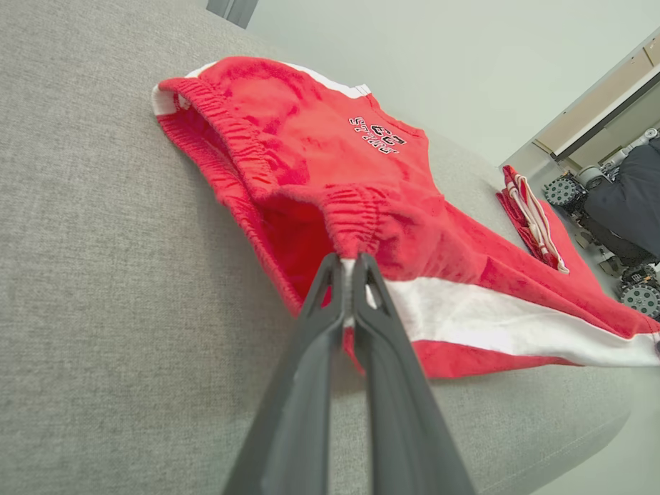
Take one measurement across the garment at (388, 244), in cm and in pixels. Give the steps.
Real size ≈ 29.4 cm
Opposite edges: (168, 79), (547, 363)
Apparent size = √((547 − 168)² + (363 − 79)²) = 474 px
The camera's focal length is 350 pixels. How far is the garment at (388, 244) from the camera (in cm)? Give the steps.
Depth = focal length × real size ÷ apparent size = 350 × 29.4 ÷ 474 = 21.7 cm
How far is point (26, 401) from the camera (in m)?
0.114
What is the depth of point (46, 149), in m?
0.159
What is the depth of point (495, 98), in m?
0.953
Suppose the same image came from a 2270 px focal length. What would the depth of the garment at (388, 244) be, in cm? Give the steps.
Depth = focal length × real size ÷ apparent size = 2270 × 29.4 ÷ 474 = 140.8 cm
